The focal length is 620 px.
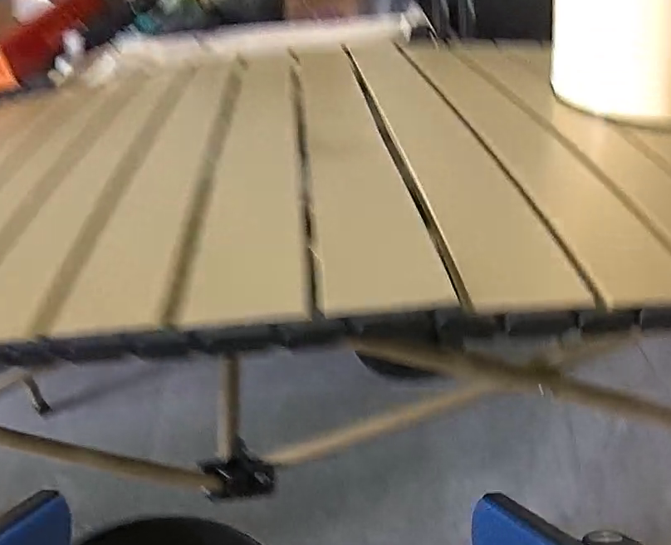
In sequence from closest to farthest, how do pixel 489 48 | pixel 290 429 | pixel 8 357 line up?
1. pixel 8 357
2. pixel 489 48
3. pixel 290 429

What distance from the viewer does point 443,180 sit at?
35.0 centimetres

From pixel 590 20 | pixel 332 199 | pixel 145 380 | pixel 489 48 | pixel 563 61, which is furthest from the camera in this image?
pixel 145 380

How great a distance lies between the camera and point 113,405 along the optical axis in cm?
92.6

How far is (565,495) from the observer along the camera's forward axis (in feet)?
2.39

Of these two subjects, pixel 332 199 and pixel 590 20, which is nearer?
pixel 332 199

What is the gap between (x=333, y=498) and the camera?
0.75 m

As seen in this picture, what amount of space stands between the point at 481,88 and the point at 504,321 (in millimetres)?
347

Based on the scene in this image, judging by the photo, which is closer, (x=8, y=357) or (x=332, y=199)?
(x=8, y=357)

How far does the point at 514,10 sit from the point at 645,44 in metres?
0.50

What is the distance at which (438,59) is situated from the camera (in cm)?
63.3

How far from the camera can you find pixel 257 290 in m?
0.26

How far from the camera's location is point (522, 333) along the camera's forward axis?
239 mm

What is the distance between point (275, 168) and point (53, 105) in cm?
39.6

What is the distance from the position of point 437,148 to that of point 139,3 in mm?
622

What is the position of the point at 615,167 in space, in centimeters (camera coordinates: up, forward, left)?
(7.1, 36.5, -18.0)

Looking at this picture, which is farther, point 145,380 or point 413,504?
point 145,380

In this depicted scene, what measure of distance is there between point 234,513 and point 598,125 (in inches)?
24.20

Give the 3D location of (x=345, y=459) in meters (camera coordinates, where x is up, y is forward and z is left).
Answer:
(-0.251, 0.811, -0.016)

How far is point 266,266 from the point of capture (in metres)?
0.28

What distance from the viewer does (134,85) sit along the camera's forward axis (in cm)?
64.9

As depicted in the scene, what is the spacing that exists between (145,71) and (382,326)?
607 millimetres

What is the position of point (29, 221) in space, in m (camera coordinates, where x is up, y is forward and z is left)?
(0.036, 0.351, 0.189)
